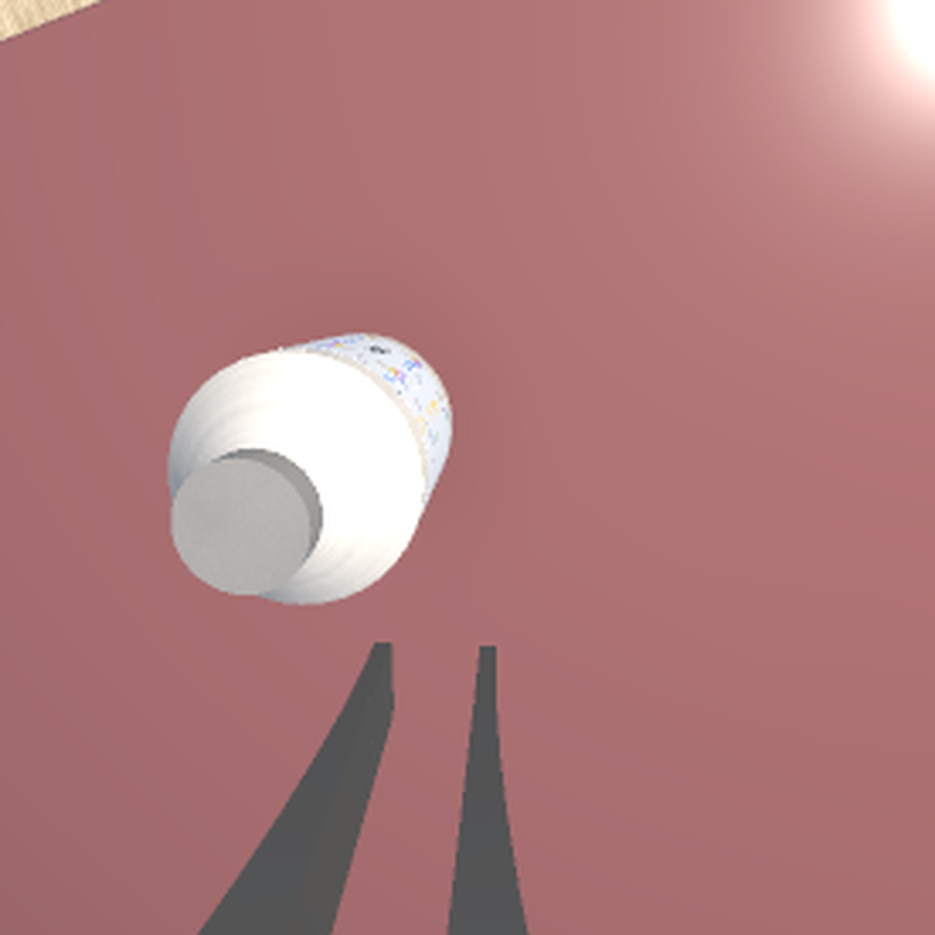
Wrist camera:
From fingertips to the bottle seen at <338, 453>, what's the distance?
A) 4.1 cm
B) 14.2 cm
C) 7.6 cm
C) 7.6 cm
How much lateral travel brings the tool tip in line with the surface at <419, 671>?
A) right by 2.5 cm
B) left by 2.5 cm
B) left by 2.5 cm
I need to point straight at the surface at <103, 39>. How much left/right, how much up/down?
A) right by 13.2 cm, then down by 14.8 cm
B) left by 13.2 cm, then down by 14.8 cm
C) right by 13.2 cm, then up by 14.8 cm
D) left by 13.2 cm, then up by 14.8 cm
D) left by 13.2 cm, then up by 14.8 cm
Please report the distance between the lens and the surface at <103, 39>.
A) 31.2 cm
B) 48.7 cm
A) 31.2 cm
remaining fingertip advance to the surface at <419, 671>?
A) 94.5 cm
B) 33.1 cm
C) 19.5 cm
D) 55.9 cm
C) 19.5 cm
